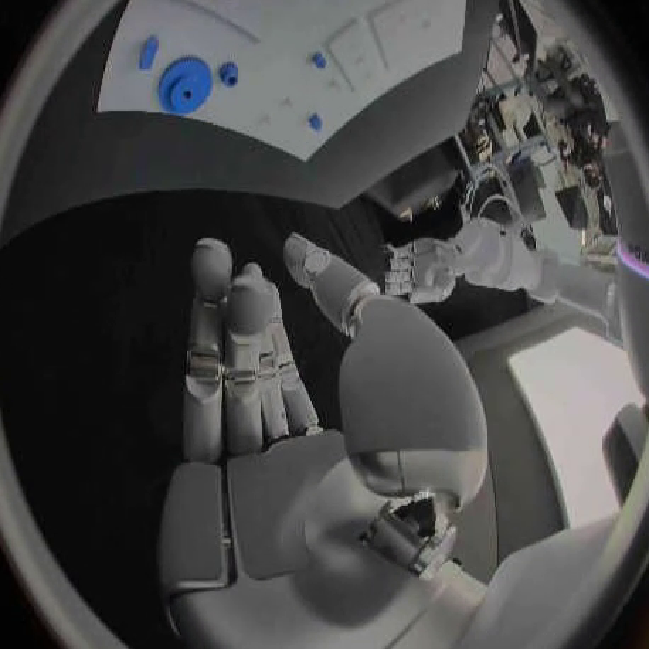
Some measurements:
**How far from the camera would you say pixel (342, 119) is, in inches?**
About 11.3 in.

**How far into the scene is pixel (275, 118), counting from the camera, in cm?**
About 22.3 cm.

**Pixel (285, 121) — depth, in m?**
About 0.238 m.

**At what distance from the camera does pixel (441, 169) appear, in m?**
About 1.070 m.

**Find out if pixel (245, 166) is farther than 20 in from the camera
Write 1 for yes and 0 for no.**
0

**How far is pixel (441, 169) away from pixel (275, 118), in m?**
About 1.426 m.

